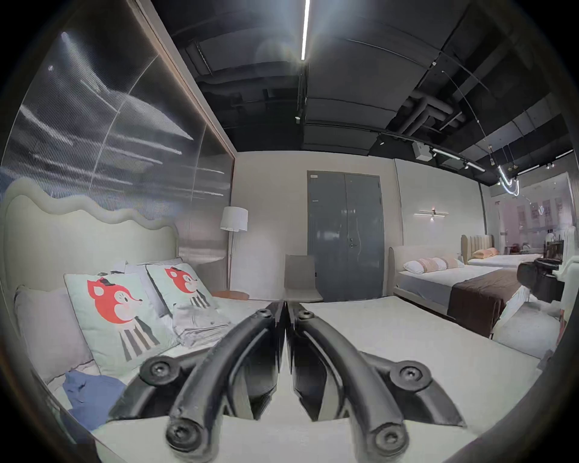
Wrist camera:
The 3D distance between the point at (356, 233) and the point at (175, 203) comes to 271.0 centimetres.
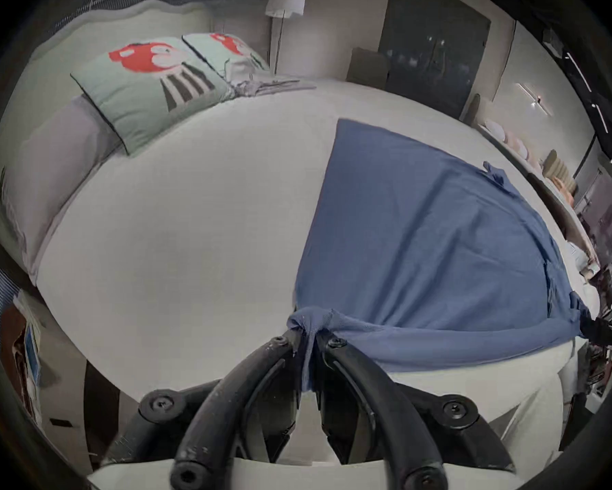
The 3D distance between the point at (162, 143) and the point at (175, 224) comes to 26.5 centimetres.
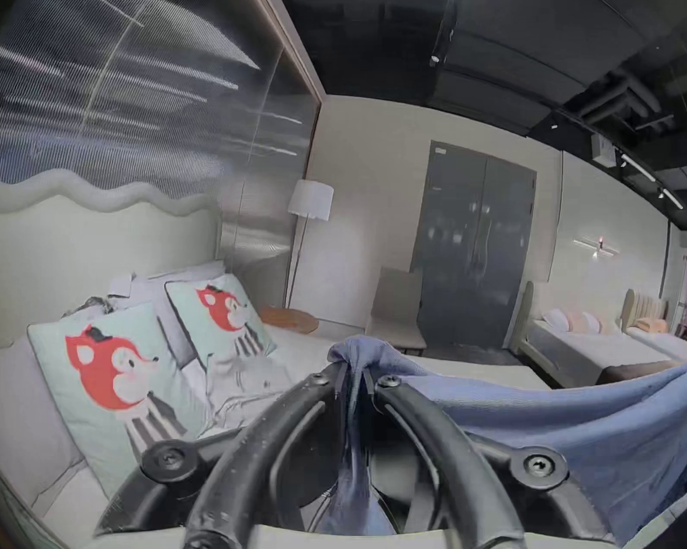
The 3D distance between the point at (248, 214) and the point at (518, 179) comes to 295.0 centimetres.
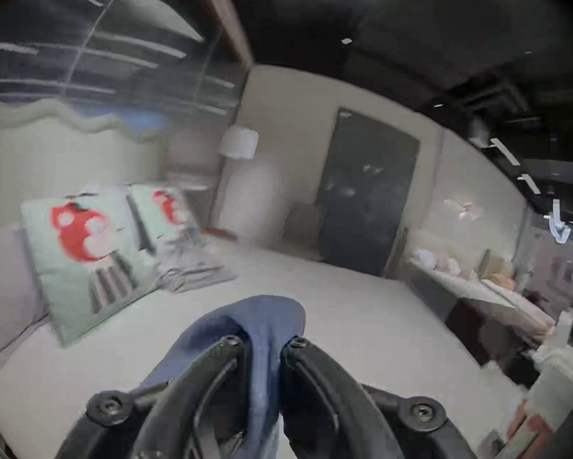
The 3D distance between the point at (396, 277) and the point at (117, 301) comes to 325.3 centimetres.
